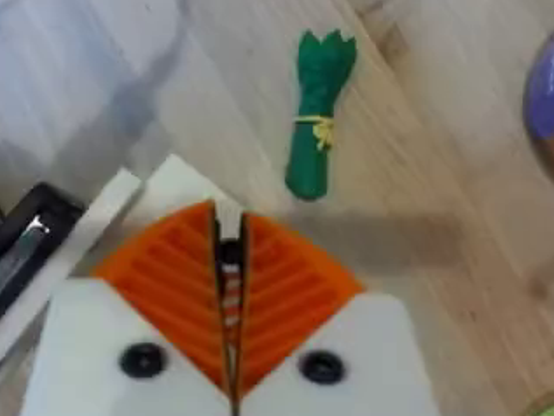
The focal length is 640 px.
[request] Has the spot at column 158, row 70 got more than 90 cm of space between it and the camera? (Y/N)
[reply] N
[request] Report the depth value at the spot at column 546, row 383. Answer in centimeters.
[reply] about 39.9 cm
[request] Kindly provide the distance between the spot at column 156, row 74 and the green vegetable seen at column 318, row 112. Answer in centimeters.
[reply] about 10.4 cm
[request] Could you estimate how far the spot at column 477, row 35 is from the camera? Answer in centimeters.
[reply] about 40.0 cm
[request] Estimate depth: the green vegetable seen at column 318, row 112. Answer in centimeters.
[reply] about 37.4 cm
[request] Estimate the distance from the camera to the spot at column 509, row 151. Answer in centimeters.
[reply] about 40.0 cm
